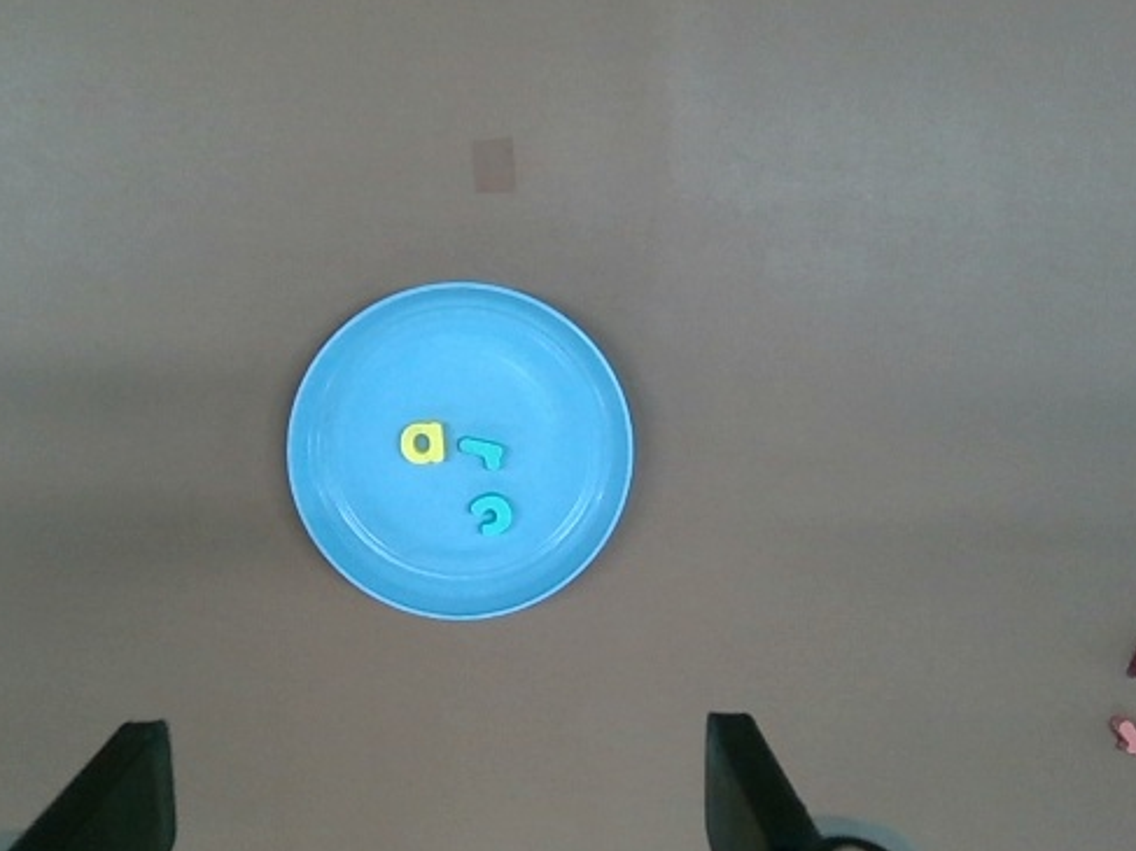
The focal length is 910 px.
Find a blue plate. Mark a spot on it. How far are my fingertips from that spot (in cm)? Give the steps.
Where the fingertips would meet: pixel (445, 738), depth ≈ 16.4 cm
Blue plate: pixel (460, 434), depth ≈ 53.7 cm
Forward = object depth - fingertip depth = 53.7 - 16.4 = 37.3 cm
Right of the fingertips ≈ -1.4 cm
Down from the fingertips ≈ -4.0 cm
Distance = sqrt(forward^2 + right^2 + down^2) = sqrt(37.3^2 + (-1.4)^2 + (-4.0)^2) = 37.5 cm
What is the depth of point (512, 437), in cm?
53.9
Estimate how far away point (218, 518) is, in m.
0.545
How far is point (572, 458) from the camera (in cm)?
54.0
